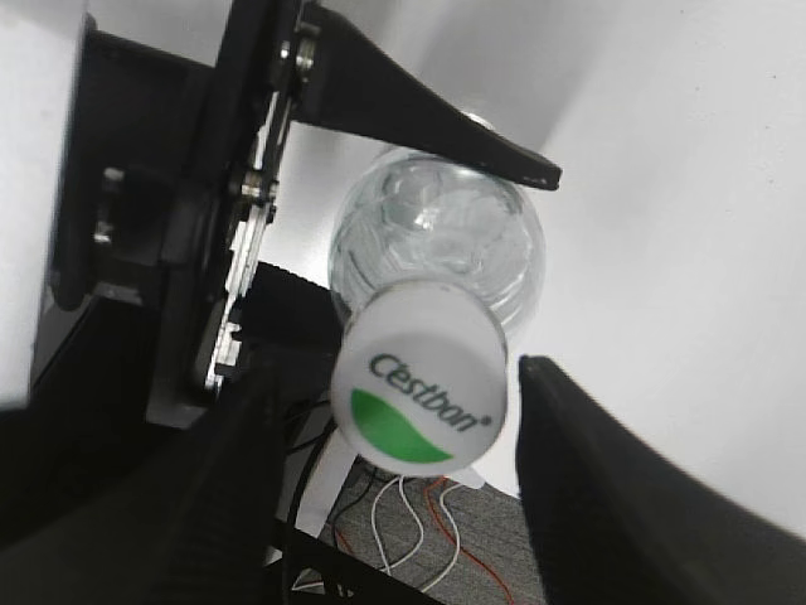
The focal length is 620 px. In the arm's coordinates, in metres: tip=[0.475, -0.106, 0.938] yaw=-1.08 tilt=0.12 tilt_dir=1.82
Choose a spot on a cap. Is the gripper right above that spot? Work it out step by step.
Cap: pixel (422, 395)
Spot straight below the gripper: (400, 409)
Error right in the image ≈ 0.006 m
Error up in the image ≈ 0.014 m
Image right, in the arm's axes = (cos(yaw), sin(yaw)) = (cos(-1.08), sin(-1.08)) = (0.471, -0.882)
Image up, in the arm's axes = (-sin(yaw), cos(yaw)) = (0.882, 0.471)
Move = error right × image right + error up × image up = 0.006 × (0.471, -0.882) + 0.014 × (0.882, 0.471) = (0.015, 0.001) m
Target = tip + move = (0.475, -0.106) + (0.015, 0.001) = (0.490, -0.105) m
Length of the move = √(0.015² + 0.001²) = 0.015 m
Lined up (within 0.02 m)? 0.015 < 0.02, so yes
